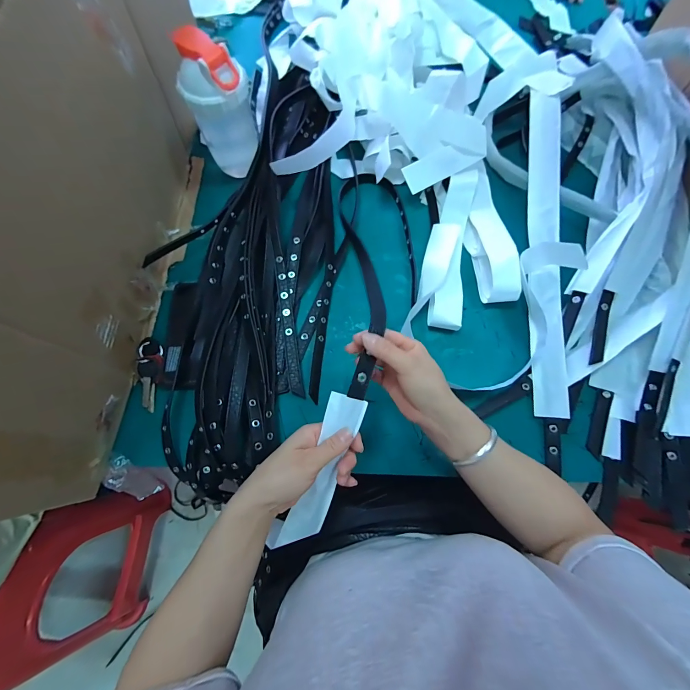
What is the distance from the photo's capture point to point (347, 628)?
0.774ft

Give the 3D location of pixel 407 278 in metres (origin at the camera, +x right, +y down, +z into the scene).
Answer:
(0.103, -0.109, 0.533)

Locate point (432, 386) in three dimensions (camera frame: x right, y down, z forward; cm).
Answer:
(9.0, 4.3, 33.7)

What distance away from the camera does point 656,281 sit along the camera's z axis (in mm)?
491

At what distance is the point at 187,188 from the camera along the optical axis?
0.58 metres

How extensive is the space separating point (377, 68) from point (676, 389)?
26.70 inches

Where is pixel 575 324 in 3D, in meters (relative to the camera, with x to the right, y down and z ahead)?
(0.342, -0.031, 0.484)

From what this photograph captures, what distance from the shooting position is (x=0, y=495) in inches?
12.02

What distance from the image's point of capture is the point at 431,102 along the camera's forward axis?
0.53 metres

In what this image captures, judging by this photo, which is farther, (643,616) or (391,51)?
(391,51)

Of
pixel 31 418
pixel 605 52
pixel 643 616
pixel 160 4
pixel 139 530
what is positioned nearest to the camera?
pixel 643 616

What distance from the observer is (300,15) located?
643 mm

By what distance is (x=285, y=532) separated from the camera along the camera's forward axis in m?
0.37

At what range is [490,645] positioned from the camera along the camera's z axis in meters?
0.21

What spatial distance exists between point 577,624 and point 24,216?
53.8 cm

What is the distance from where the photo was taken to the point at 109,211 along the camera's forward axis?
384 millimetres

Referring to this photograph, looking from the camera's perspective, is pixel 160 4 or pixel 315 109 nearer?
pixel 160 4

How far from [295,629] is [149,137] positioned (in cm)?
61.3

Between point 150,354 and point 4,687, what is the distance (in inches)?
28.57

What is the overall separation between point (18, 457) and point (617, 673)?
0.50 m

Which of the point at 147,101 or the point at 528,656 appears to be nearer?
the point at 528,656

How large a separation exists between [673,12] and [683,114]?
23.6 centimetres

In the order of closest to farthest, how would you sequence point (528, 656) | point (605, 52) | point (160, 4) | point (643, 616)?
1. point (528, 656)
2. point (643, 616)
3. point (160, 4)
4. point (605, 52)
